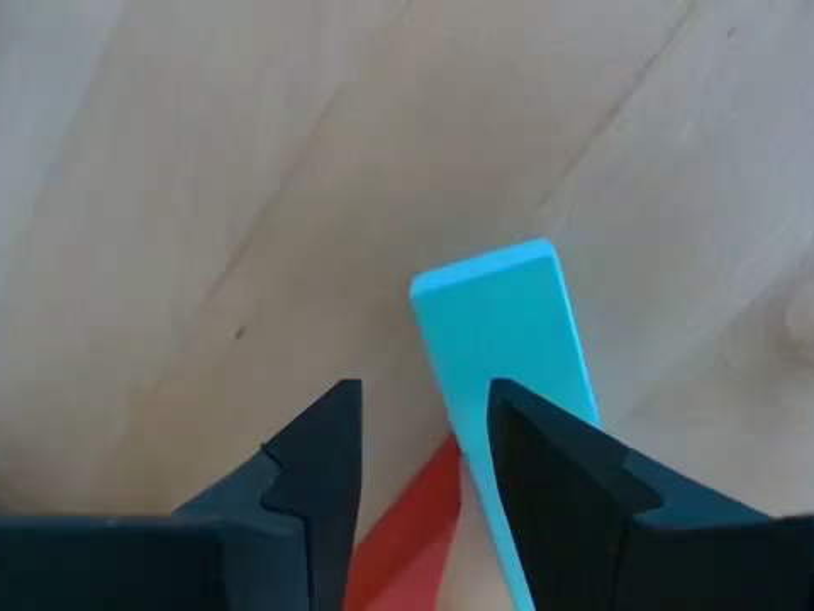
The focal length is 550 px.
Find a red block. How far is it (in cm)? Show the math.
Pixel: (411, 526)
Endpoints: (381, 518), (453, 537)
Apparent span = √((453 − 381)² + (537 − 518)²) = 74 px
Actual span ≈ 2.2 cm
Depth = focal length × actual span / apparent span = 550 × 2.2 / 74 = 16.4 cm
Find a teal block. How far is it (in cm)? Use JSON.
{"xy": [507, 347], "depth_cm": 11.7}
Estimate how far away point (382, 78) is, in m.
0.120
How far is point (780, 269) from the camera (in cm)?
12.7
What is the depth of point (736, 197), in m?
0.122
